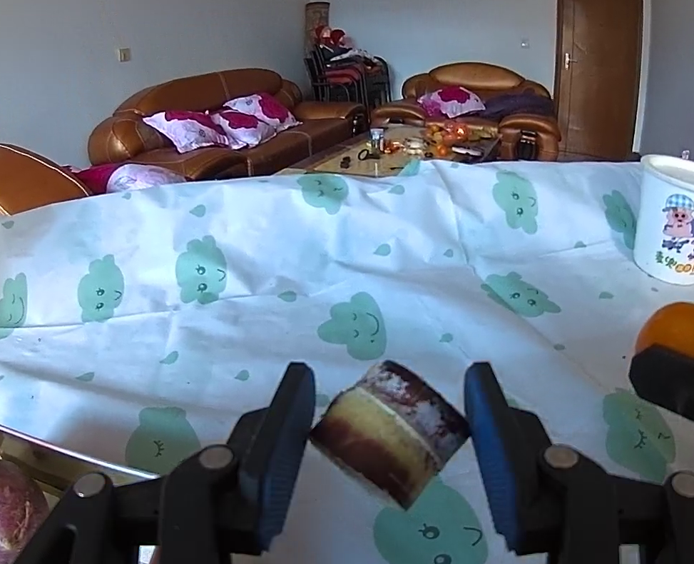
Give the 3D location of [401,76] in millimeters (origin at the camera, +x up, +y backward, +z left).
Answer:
(2100, -4085, -523)

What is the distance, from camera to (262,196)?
0.358 m

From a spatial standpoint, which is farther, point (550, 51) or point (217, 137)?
point (550, 51)

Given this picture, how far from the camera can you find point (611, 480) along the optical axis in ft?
0.229

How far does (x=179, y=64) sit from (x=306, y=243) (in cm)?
312.5

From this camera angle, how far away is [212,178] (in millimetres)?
2061

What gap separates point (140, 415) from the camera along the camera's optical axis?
21.2cm

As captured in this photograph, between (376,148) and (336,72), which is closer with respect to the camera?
(376,148)

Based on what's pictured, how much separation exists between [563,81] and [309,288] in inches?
167.78

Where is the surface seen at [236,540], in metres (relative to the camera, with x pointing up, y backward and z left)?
(-0.046, -0.067, 0.021)

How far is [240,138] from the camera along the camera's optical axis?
2488 mm

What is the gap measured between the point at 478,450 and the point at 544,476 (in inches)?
1.09

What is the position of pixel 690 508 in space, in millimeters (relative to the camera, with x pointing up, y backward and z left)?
(-42, -52, -60)

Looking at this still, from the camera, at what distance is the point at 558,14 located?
3.212 m

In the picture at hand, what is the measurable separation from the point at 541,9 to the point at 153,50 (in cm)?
341.9

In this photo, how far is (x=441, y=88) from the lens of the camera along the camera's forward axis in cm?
350.7

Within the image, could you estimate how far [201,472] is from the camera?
0.247ft

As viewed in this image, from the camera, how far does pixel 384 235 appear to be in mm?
355

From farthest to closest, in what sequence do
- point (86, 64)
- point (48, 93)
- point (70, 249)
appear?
point (86, 64) > point (48, 93) > point (70, 249)

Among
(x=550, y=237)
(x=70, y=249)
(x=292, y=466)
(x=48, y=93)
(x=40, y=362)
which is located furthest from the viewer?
(x=48, y=93)

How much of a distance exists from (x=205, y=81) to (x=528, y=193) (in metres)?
3.029

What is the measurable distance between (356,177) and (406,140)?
1.874 metres

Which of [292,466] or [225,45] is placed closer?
[292,466]
